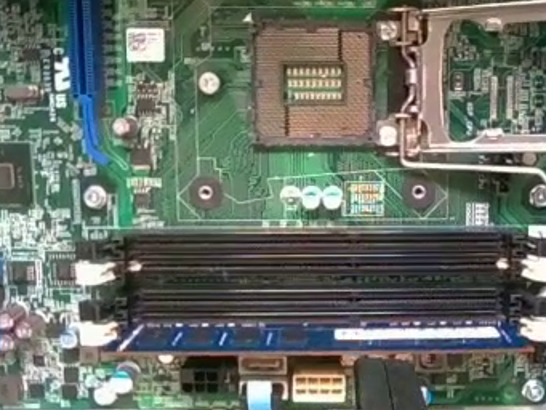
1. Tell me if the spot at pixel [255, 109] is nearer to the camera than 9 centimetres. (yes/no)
No
